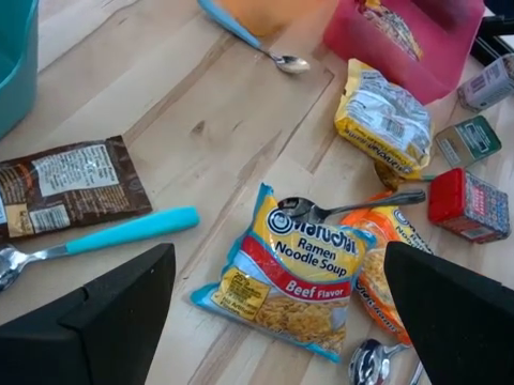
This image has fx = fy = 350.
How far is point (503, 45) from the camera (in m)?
0.62
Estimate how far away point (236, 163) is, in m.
0.36
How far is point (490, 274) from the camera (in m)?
0.44
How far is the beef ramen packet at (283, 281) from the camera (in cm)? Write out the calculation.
Real size ≈ 9.8 cm
Edge pixels: (263, 331), (307, 224)
Size in pixels = sqrt((307 - 263)^2 + (331 - 224)^2) = 116 px
Distance from the camera = focal length * real size / size in pixels = 350 * 9.8 / 116 = 29.6 cm
